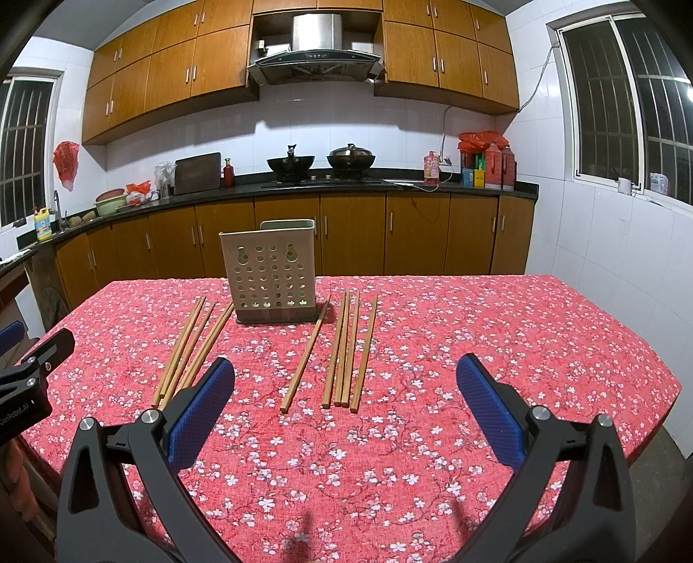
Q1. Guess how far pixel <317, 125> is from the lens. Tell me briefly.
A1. Roughly 1746 mm from the viewpoint.

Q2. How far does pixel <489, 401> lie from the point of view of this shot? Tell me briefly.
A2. Roughly 76 mm.

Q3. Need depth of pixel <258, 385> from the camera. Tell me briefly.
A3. 268 mm or so.

